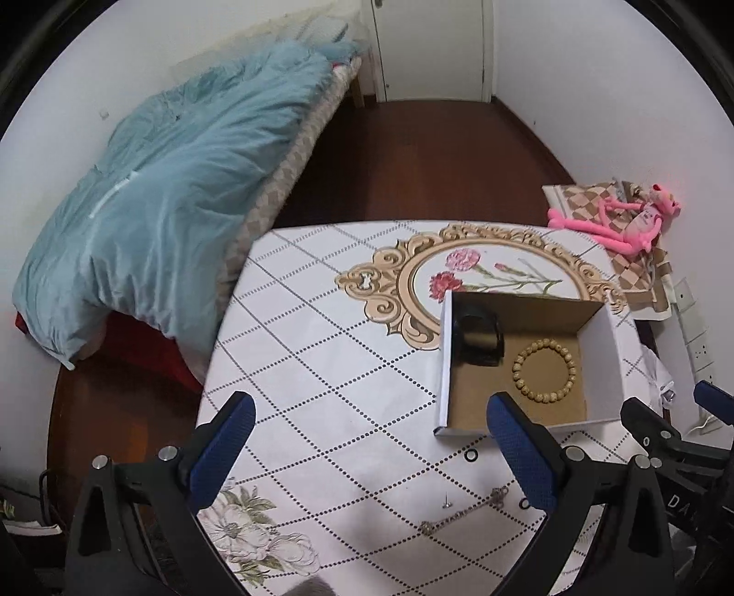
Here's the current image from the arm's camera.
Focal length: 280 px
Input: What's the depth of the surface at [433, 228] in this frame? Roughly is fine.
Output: Approx. 0.38m.
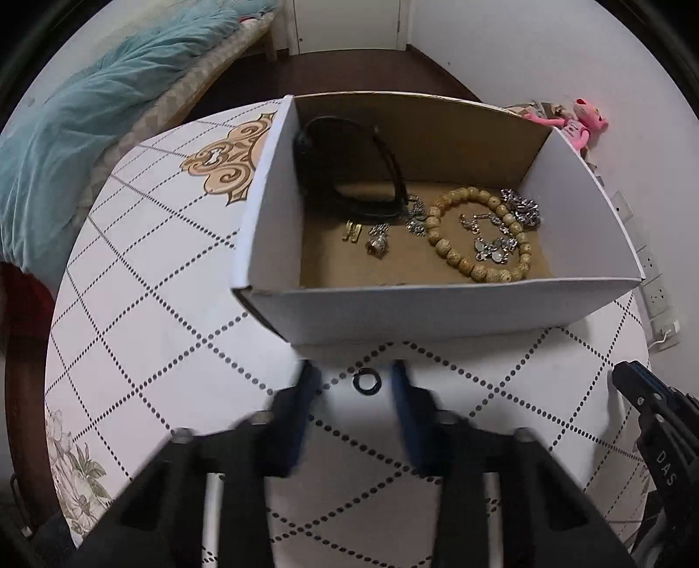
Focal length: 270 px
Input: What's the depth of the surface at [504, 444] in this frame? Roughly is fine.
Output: Approx. 0.07m.
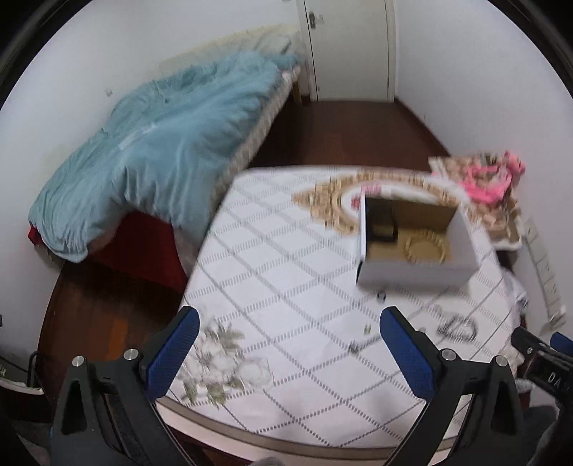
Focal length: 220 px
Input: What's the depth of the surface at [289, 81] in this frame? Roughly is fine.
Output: Approx. 1.22m.
